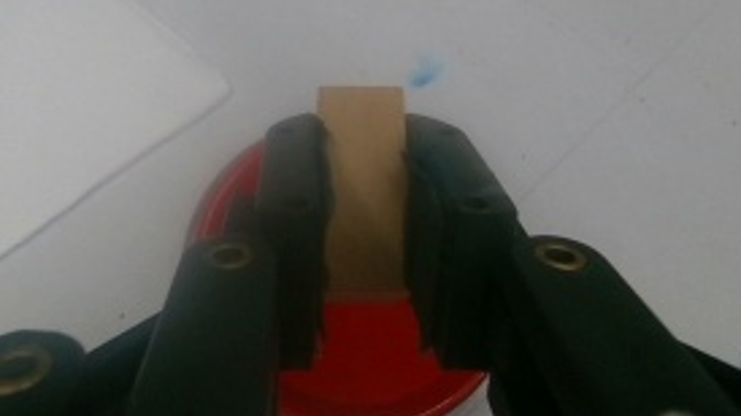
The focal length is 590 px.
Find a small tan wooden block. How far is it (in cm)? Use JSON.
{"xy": [358, 112], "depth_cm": 10.4}
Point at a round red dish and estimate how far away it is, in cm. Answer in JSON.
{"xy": [374, 393], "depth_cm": 12.5}
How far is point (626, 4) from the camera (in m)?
0.200
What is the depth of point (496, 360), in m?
0.076
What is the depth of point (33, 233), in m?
0.151
